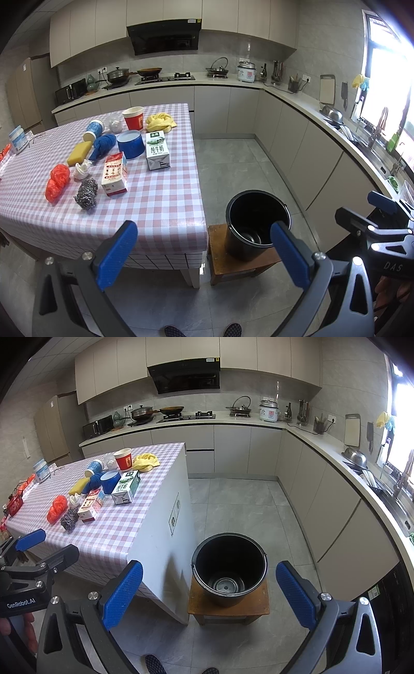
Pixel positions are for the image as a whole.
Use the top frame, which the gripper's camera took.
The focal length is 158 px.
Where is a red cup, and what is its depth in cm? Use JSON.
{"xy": [133, 117], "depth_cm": 46.4}
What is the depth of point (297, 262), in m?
0.064
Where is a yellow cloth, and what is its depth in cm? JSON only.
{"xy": [161, 122], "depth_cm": 48.7}
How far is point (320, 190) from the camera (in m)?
1.014
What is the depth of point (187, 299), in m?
0.794
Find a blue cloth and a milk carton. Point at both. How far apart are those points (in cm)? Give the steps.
Blue cloth: at (103, 148), depth ~ 39.5 cm
Milk carton: at (157, 150), depth ~ 35.8 cm
Gap across the image ~ 18.6 cm
Depth gap = 39.5 - 35.8 = 3.7 cm
Total distance = sqrt(gap across the image**2 + depth gap**2) = sqrt(18.6**2 + 3.7**2) = 19.0 cm
